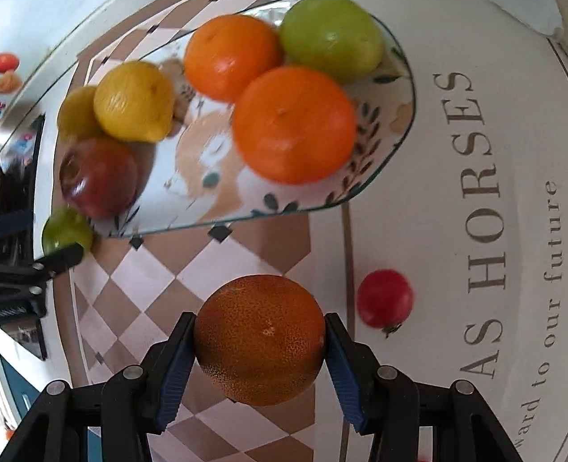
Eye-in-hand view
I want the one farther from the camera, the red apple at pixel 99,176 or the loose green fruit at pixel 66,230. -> Farther: the loose green fruit
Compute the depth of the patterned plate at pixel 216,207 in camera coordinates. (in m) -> Estimated at 0.161 meters.
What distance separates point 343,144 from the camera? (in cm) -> 12.1 centimeters from the camera.
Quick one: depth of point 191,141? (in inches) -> Roughly 7.3 inches.
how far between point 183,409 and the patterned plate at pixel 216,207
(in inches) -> Close to 6.9 inches.
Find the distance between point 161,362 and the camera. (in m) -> Maybe 0.072 meters.
